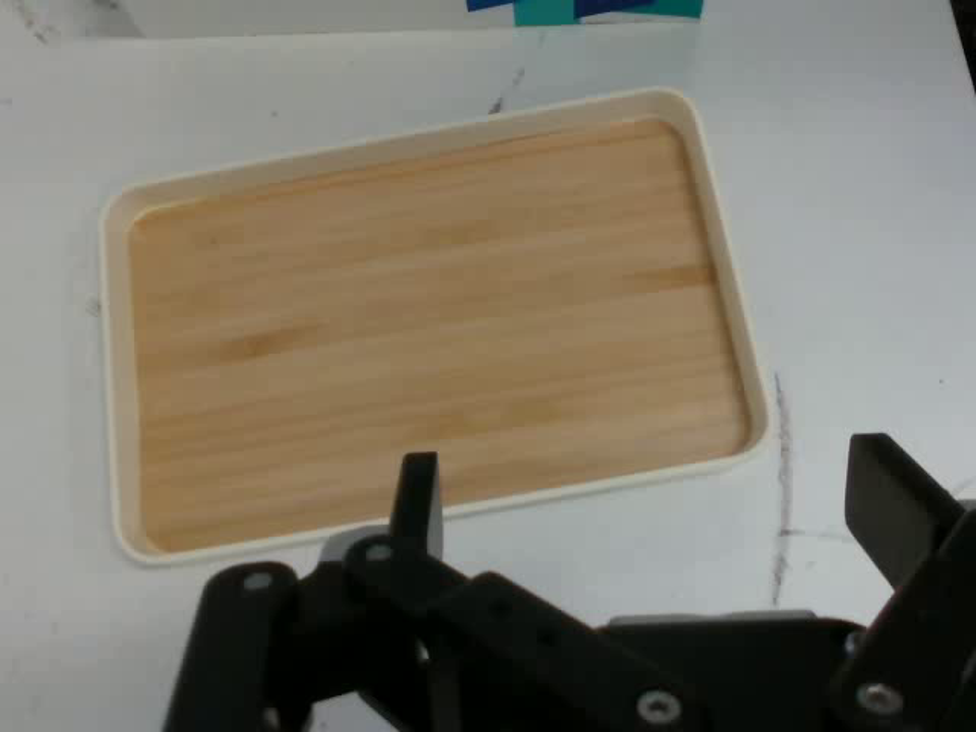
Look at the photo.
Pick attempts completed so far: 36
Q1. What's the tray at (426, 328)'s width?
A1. 18.6 centimetres.

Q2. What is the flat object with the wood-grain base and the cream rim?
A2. It is an empty tray.

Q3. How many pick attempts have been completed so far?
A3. 36 pick attempts have been completed so far.

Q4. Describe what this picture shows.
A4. A black robot gripper is open above a white, scuffed surface where an empty wood-grain item with a pale raised edge lies, with some blue and teal patches at the top.

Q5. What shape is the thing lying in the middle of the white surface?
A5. A rectangle with rounded corners.

